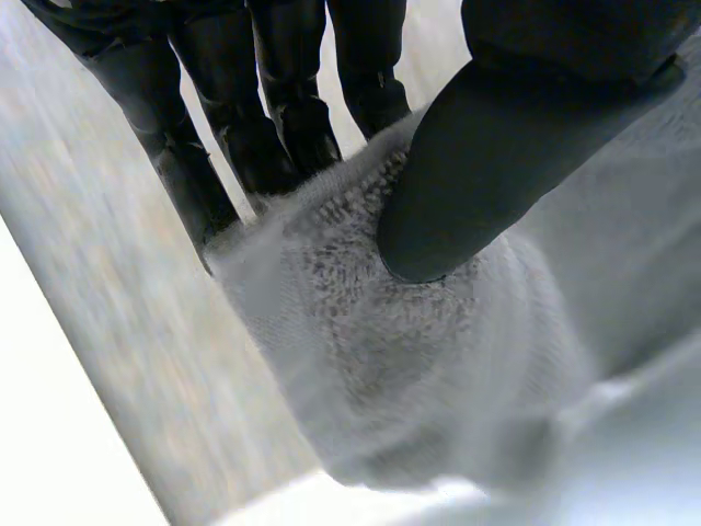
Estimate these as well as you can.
- distance camera the spot at pixel x=142, y=385
[mm]
- 590 millimeters
- The spot at pixel x=422, y=48 is how far from the camera, in mm?
- 584 millimeters
- How far from the camera would you say the spot at pixel x=84, y=310 is, in mm?
- 574 millimeters
- I'd like the distance from the camera to the spot at pixel x=181, y=227. [mm]
- 587 millimeters
- Estimate the camera's range to the spot at pixel x=82, y=283. [mm]
- 571 millimeters
